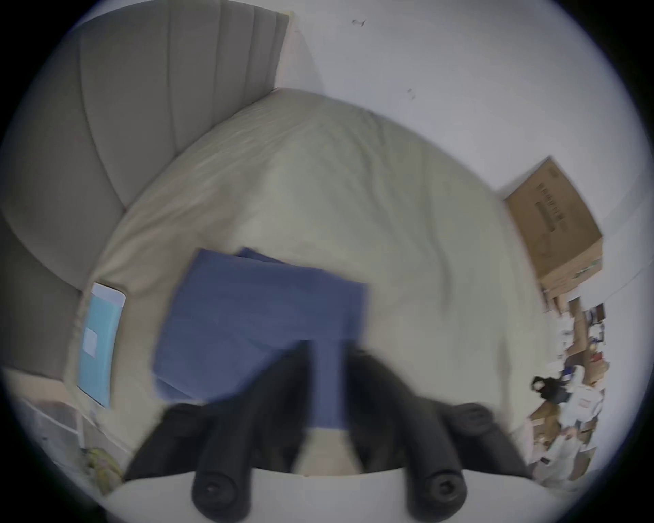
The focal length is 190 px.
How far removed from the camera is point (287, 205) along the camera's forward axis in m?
0.319

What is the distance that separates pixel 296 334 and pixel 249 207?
213 millimetres

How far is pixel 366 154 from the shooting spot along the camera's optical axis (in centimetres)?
50.5

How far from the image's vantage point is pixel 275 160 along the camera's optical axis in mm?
367

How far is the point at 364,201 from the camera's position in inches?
15.43

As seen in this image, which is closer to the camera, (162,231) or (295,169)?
(162,231)

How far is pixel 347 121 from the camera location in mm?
610

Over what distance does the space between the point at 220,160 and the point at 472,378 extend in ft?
2.291

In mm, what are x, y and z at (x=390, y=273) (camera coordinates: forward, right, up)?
(327, 110, -20)

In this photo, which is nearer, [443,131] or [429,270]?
[429,270]

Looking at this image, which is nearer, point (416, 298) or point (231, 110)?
point (416, 298)

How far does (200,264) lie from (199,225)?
0.250 ft

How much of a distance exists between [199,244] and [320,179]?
0.263 metres

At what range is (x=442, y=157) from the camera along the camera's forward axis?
2.659ft

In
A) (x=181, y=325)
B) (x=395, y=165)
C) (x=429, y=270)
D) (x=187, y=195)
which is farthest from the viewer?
(x=395, y=165)

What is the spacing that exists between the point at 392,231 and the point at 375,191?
114 millimetres

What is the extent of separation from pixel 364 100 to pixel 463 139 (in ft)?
1.762

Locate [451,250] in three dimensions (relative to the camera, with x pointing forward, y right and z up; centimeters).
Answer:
(43.9, 32.3, 3.0)

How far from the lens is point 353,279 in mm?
298

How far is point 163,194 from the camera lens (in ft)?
0.810

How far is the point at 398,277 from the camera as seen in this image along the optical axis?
33.0 centimetres

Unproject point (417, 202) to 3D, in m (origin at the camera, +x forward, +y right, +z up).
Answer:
(0.478, 0.245, 0.165)

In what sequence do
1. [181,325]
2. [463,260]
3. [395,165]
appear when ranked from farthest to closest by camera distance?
[395,165], [463,260], [181,325]
